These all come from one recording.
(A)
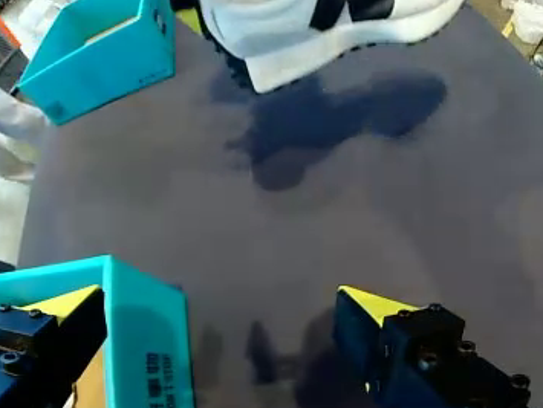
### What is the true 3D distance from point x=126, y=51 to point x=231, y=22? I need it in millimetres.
361 mm

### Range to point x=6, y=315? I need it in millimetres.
64 mm

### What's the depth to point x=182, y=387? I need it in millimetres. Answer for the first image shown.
292 mm

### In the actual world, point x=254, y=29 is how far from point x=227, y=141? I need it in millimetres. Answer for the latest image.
238 mm

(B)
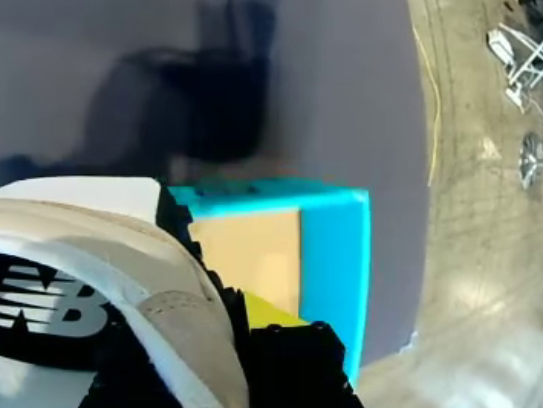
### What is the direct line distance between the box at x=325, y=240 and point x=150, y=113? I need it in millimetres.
239 mm

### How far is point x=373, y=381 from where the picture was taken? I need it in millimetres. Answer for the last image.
1650 mm

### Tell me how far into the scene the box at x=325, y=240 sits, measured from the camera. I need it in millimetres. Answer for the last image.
350 mm

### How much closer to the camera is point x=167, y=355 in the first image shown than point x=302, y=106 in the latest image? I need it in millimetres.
108 mm

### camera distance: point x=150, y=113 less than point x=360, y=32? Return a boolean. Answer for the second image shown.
true

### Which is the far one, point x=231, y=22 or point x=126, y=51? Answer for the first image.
point x=126, y=51

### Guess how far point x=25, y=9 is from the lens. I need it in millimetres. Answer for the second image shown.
253 mm

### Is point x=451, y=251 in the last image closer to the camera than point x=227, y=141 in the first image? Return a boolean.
false

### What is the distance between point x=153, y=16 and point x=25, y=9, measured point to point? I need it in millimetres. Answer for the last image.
172 mm

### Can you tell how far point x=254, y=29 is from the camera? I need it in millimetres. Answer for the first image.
231 mm

